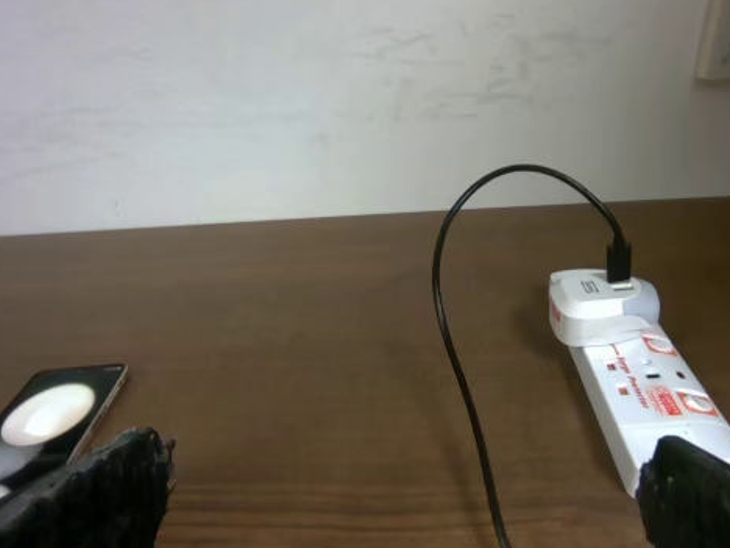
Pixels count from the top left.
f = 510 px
Question: How far away does the socket near x=649, y=389 sit from the point where this was shot? Use cm.
Answer: 29.1

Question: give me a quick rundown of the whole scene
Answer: A brown wood-look surface sits against a white wall with some faint marks. A phone with its screen lit lies on the left, and a white power strip with a plug adapter is on the right. A black lead is plugged into the adapter and arches down toward the front.

Question: What's the distance to the spot at pixel x=602, y=348 from the camera position? Use cm.
Answer: 32.7

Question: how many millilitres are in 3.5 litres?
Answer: 3.5 litres is 3500 millilitres.

Question: What's the length of the vector from the spot at pixel x=214, y=348 to the socket near x=649, y=389? Use cm.
Answer: 32.0

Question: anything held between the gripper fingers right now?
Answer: No, there is nothing held between the fingers.

Question: Depth estimate for the white adapter near x=599, y=302, please. Use cm.
Answer: 32.3

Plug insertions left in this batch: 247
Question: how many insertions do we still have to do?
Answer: 247 insertions

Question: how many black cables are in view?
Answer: There is one black cable in view.

